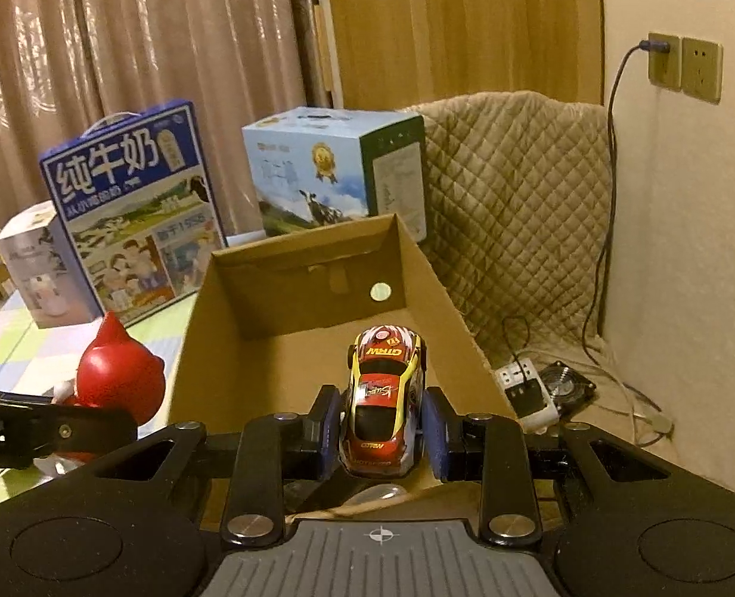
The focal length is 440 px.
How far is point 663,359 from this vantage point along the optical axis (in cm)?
70.0

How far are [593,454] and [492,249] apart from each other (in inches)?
29.93

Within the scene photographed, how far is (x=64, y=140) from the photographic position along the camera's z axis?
1.382 metres

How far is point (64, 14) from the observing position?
108.3 centimetres

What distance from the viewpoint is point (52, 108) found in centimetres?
130.7

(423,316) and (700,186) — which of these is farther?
(700,186)

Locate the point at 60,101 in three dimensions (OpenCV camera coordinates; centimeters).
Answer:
(-119.6, -75.4, 130.6)

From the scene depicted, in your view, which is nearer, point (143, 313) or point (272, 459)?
point (272, 459)

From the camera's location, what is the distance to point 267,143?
2.126ft

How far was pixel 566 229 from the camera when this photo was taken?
2.611ft

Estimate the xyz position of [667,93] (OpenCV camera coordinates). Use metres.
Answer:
(0.483, -0.331, 0.546)

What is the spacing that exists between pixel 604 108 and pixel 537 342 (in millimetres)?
500

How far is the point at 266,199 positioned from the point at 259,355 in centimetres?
31.6

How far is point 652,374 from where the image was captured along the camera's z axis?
0.738 meters

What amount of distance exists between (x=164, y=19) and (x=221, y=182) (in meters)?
0.670

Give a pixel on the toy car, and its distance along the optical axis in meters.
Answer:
[384, 403], 0.143 meters

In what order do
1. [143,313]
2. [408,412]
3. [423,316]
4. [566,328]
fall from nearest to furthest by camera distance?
1. [408,412]
2. [423,316]
3. [143,313]
4. [566,328]

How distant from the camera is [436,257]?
779mm
